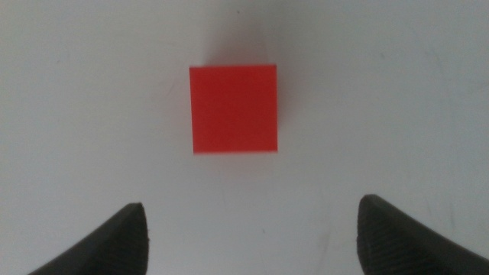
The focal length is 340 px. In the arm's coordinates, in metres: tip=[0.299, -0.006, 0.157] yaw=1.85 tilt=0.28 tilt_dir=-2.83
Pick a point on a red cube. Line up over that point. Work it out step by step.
Red cube: at (234, 108)
Spot straight below the gripper: (254, 160)
Offset right in the image ≈ -0.010 m
Offset up in the image ≈ 0.038 m
Image right, in the arm's axes = (cos(yaw), sin(yaw)) = (cos(1.85), sin(1.85)) = (-0.276, 0.961)
Image up, in the arm's axes = (-sin(yaw), cos(yaw)) = (-0.961, -0.276)
Move = offset right × image right + offset up × image up = -0.010 × (-0.276, 0.961) + 0.038 × (-0.961, -0.276) = (-0.034, -0.020) m
New position = tip + move = (0.299, -0.006) + (-0.034, -0.020) = (0.265, -0.026) m
Length of the move = √((-0.034)² + (-0.020)²) = 0.039 m
Lined up before moving (within 0.02 m)? 0.039 ≥ 0.02, so no
